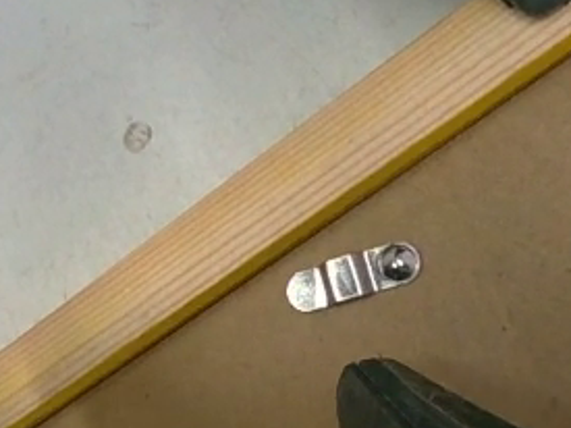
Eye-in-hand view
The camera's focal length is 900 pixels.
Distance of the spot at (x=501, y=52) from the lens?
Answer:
15.8 cm
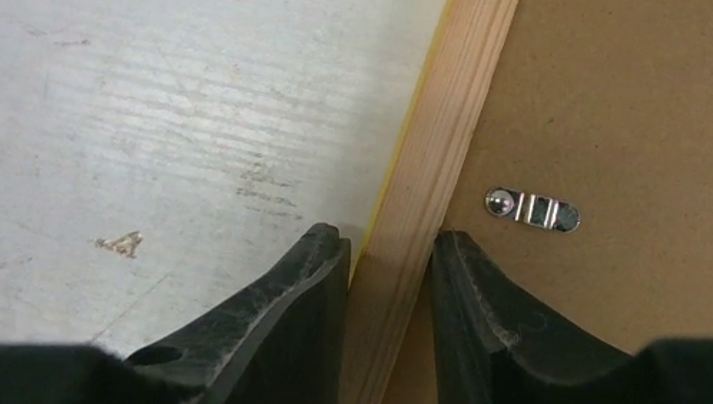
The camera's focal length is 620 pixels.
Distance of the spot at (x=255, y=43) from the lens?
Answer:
15.8 cm
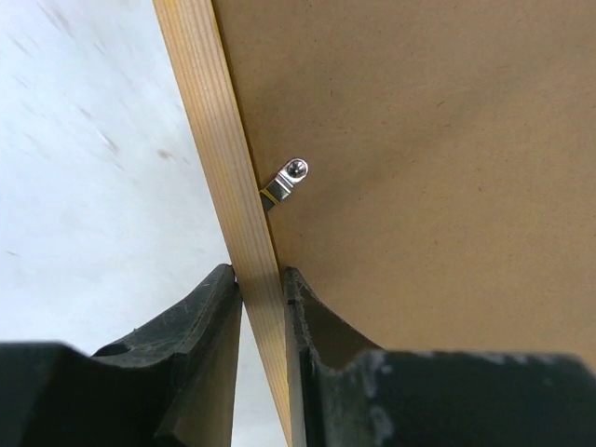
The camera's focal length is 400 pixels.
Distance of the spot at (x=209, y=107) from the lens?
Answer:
12.2 cm
